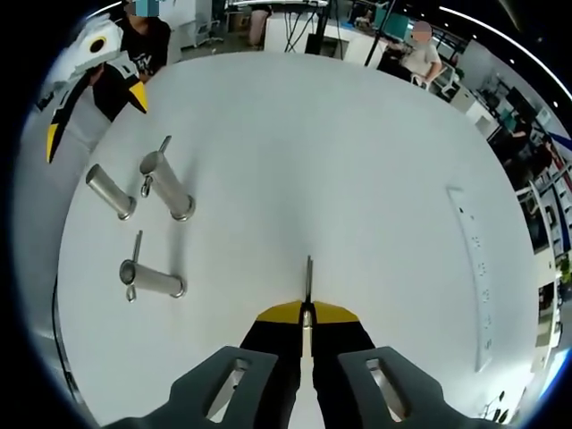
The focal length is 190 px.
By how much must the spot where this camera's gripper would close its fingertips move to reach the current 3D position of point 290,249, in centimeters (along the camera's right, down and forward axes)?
(-0.9, -3.8, 2.2)

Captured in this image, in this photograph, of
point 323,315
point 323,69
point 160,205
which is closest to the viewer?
point 323,315

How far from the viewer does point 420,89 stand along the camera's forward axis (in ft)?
1.397

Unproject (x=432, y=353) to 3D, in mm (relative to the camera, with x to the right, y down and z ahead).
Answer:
(137, 137, 119)

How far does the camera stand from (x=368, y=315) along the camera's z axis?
0.133m

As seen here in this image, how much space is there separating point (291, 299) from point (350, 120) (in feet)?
0.786

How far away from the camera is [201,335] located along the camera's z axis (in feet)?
0.355

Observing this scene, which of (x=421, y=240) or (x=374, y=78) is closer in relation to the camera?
(x=421, y=240)

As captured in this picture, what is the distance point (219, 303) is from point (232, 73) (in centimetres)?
37.1

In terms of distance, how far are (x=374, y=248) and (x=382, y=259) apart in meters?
0.014

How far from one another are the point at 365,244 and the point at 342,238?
2.2 centimetres

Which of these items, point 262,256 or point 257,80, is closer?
point 262,256

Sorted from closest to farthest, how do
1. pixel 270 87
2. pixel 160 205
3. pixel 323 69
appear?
pixel 160 205
pixel 270 87
pixel 323 69

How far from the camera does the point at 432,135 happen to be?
0.280 m

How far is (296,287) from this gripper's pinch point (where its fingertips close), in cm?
1.6

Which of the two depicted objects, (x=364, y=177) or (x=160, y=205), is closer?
(x=160, y=205)

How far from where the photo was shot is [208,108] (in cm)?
21.0

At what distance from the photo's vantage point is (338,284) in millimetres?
141

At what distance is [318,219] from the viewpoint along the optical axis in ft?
0.533

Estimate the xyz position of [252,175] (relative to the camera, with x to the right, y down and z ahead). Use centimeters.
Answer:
(-4.2, -4.1, 17.1)

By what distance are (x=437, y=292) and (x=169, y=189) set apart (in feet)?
0.847

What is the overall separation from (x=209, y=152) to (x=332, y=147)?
0.447 ft

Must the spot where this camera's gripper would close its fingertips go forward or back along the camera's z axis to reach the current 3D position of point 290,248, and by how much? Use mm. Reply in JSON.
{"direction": "forward", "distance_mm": 22}

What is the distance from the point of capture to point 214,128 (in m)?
0.194

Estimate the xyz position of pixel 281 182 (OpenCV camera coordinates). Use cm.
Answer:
(-1.4, -3.3, 17.3)

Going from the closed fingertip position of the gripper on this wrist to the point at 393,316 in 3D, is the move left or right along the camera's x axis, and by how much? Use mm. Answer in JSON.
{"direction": "right", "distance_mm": 80}

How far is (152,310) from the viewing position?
0.350 ft
